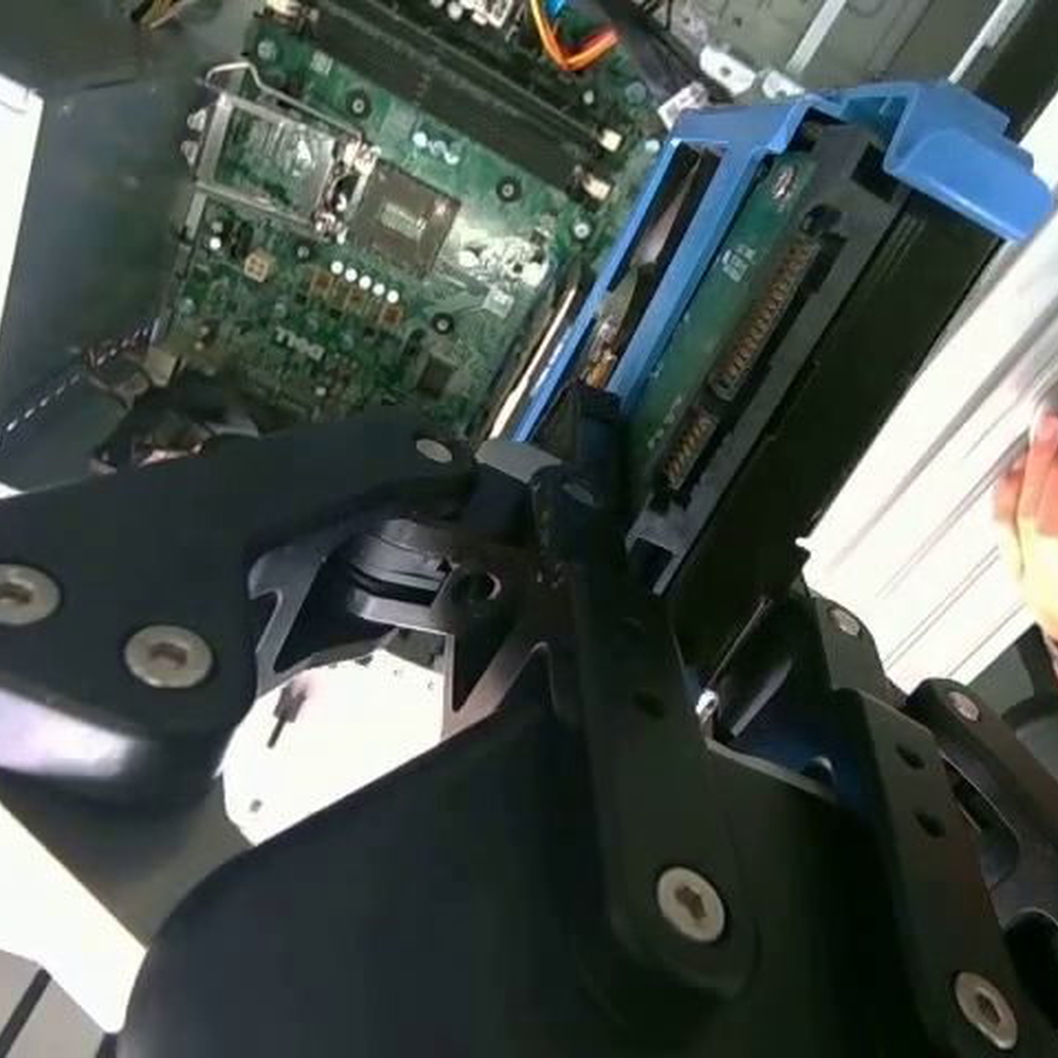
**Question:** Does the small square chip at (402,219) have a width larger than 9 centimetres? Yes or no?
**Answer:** no

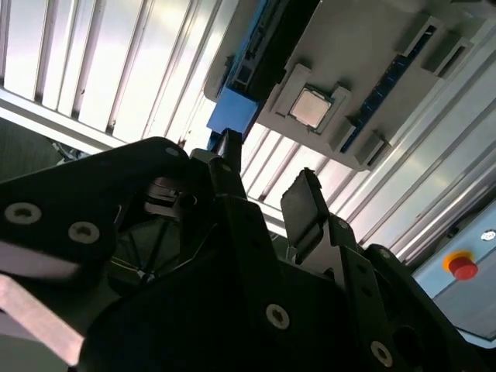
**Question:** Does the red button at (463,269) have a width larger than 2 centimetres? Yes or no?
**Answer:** yes

